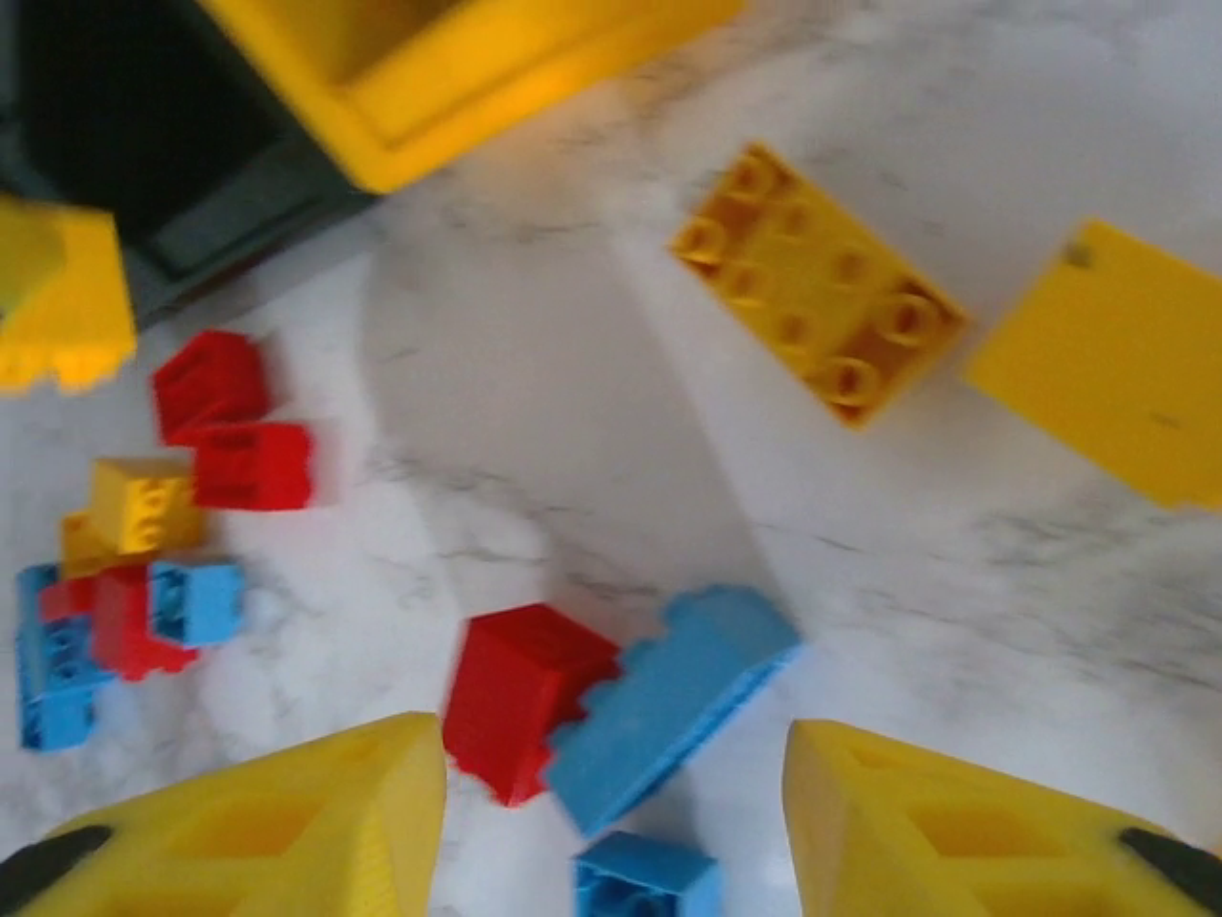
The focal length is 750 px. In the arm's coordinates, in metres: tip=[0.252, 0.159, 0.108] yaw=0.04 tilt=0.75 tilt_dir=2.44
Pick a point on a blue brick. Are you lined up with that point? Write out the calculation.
Blue brick: at (684, 682)
Going straight down, the gripper lands at: (855, 640)
Error right in the image ≈ -0.026 m
Error up in the image ≈ -0.008 m
Image right, in the arm's axes = (cos(yaw), sin(yaw)) = (cos(0.04), sin(0.04)) = (0.999, 0.040)
Image up, in the arm's axes = (-sin(yaw), cos(yaw)) = (-0.040, 0.999)
Move = error right × image right + error up × image up = -0.026 × (0.999, 0.040) + (-0.008) × (-0.040, 0.999) = (-0.026, -0.009) m
Goal = tip + move = (0.252, 0.159) + (-0.026, -0.009) = (0.226, 0.150) m
Distance to move = √((-0.026)² + (-0.009)²) = 0.028 m
Lined up (within 0.02 m)? 0.028 ≥ 0.02, so no
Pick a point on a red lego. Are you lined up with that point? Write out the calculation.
Red lego: at (527, 660)
Going straight down, the gripper lands at: (855, 640)
Error right in the image ≈ -0.070 m
Error up in the image ≈ -0.008 m
Image right, in the arm's axes = (cos(yaw), sin(yaw)) = (cos(0.04), sin(0.04)) = (0.999, 0.040)
Image up, in the arm's axes = (-sin(yaw), cos(yaw)) = (-0.040, 0.999)
Move = error right × image right + error up × image up = -0.070 × (0.999, 0.040) + (-0.008) × (-0.040, 0.999) = (-0.070, -0.011) m
Goal = tip + move = (0.252, 0.159) + (-0.070, -0.011) = (0.182, 0.148) m
Distance to move = √((-0.070)² + (-0.011)²) = 0.071 m
Lined up (within 0.02 m)? 0.071 ≥ 0.02, so no
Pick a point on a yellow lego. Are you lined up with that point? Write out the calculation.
Yellow lego: at (842, 310)
Going straight down, the gripper lands at: (855, 640)
Error right in the image ≈ 0.006 m
Error up in the image ≈ 0.070 m
Image right, in the arm's axes = (cos(yaw), sin(yaw)) = (cos(0.04), sin(0.04)) = (0.999, 0.040)
Image up, in the arm's axes = (-sin(yaw), cos(yaw)) = (-0.040, 0.999)
Move = error right × image right + error up × image up = 0.006 × (0.999, 0.040) + 0.070 × (-0.040, 0.999) = (0.003, 0.070) m
Goal = tip + move = (0.252, 0.159) + (0.003, 0.070) = (0.255, 0.229) m
Distance to move = √(0.003² + 0.070²) = 0.070 m
Lined up (within 0.02 m)? 0.070 ≥ 0.02, so no
